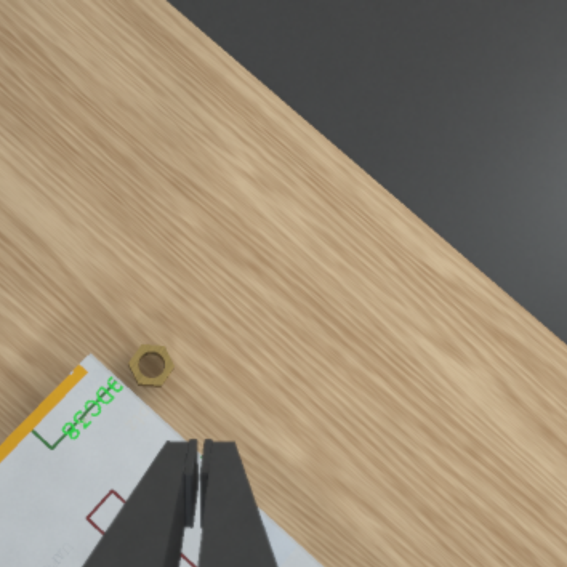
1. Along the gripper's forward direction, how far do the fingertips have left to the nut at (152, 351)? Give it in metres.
0.064 m from the fingertips.
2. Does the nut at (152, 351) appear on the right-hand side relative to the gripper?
No
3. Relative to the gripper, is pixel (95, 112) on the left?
Yes
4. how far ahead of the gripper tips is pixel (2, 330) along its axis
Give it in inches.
2.6 in forward.
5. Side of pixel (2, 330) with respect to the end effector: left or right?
Left, no doubt.
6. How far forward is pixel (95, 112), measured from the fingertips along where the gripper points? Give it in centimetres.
Roughly 10.5 cm ahead of the tips.
